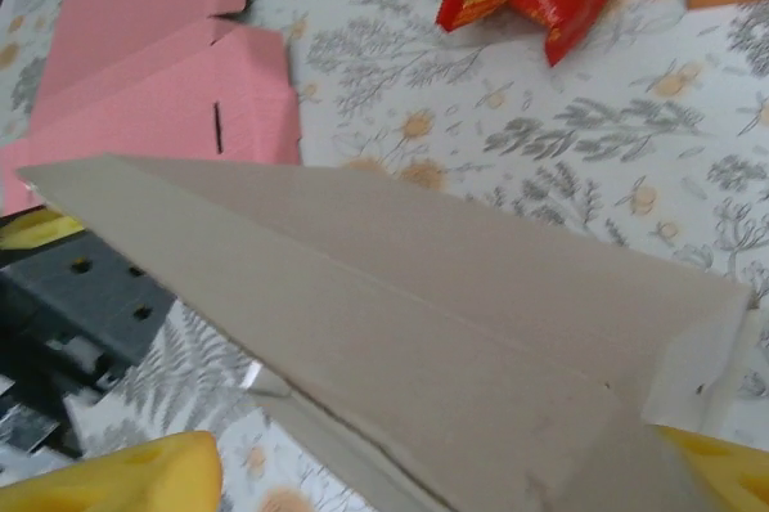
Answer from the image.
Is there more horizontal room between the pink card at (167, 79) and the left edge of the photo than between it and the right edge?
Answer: No.
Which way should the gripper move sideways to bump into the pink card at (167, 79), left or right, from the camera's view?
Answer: Left.
